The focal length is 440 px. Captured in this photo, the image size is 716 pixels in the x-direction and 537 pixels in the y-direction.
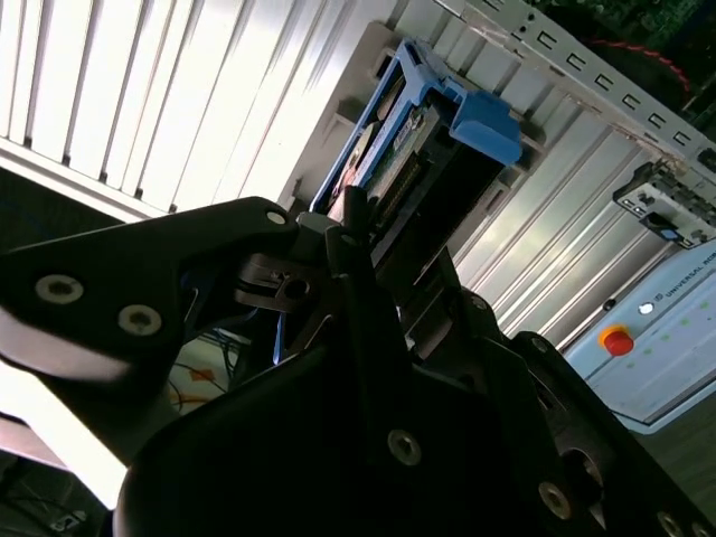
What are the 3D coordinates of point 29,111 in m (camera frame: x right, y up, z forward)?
(-0.333, 0.158, 0.446)

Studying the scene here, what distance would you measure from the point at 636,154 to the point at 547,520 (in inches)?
19.17

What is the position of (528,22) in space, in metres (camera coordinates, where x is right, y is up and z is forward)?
(0.094, 0.133, 0.240)

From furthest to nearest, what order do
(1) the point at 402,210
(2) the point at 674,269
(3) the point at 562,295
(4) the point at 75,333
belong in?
(3) the point at 562,295 → (2) the point at 674,269 → (1) the point at 402,210 → (4) the point at 75,333

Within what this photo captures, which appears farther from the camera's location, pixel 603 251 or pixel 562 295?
pixel 562 295

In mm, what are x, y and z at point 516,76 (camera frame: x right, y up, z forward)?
(149, 177, 412)

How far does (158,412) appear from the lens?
71mm

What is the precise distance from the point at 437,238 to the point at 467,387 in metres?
0.055

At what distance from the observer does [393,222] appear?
13.6 cm

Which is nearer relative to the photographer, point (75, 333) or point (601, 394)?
point (75, 333)

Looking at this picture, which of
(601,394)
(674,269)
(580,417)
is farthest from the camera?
(601,394)

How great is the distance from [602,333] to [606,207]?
0.504ft

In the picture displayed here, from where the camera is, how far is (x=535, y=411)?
8.8cm

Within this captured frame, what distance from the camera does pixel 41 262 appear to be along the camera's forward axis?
7.1 centimetres

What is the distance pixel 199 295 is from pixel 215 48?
15.27 inches

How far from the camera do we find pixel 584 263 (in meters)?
0.521

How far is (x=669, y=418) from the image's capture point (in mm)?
628

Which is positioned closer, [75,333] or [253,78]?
[75,333]

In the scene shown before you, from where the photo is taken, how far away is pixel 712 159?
0.903 feet

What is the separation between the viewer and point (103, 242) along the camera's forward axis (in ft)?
0.262

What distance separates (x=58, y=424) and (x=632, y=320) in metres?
0.580

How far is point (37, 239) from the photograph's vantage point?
145.0 centimetres

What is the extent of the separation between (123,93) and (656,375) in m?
0.716
